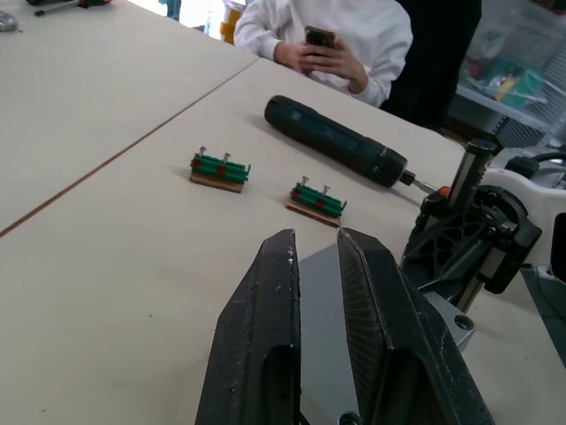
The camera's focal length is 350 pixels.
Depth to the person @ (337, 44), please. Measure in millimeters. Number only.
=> 773
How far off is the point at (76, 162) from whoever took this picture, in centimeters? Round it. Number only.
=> 25
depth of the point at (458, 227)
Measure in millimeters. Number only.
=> 182
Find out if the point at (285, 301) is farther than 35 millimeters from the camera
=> yes
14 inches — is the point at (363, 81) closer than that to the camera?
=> no
